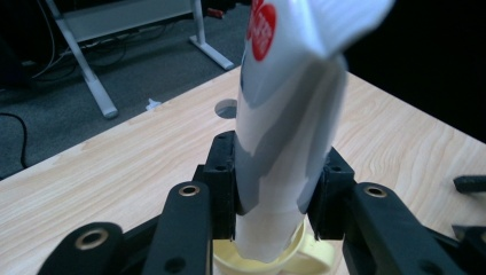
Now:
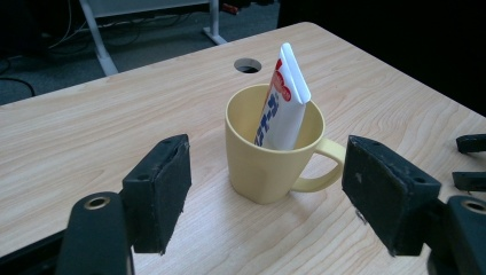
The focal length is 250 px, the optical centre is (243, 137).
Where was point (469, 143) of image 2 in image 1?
[467, 185]
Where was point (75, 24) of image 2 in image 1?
[59, 48]
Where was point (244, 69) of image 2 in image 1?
[227, 111]
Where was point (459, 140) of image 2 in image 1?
[456, 181]
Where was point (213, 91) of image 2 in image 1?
[194, 146]
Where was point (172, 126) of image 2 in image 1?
[153, 198]
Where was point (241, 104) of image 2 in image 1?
hidden
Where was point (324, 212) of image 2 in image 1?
out of view
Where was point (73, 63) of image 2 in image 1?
[62, 90]
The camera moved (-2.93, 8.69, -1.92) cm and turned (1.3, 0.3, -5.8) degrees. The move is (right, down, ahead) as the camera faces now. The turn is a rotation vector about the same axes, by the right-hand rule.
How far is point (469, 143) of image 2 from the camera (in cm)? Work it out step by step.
In image 1: (467, 185)
Lens distortion: small
Without the rotation = (467, 185) rotated by (-1.3, -0.3, 5.8) degrees = (460, 213)
Shift in y = 213 - 143 = 70 px
Pixels from centre = 213 - 137 = 76 px
Depth = (focal length · move down - pixels from centre · move ahead) / shift = (250 · 8.69 - 76 · (-1.92)) / 70 = (2172.5 - (-145.92)) / 70 = 2318.42 / 70 = 33.1 cm
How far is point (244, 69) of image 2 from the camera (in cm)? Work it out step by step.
In image 1: (227, 111)
Lens distortion: small
Without the rotation = (227, 111) rotated by (-1.3, -0.3, 5.8) degrees = (228, 115)
Shift in y = 115 - 69 = 46 px
Pixels from centre = 115 - 137 = -22 px
Depth = (focal length · move down - pixels from centre · move ahead) / shift = (250 · 8.69 - (-22) · (-1.92)) / 46 = (2172.5 - 42.24) / 46 = 2130.26 / 46 = 46.3 cm
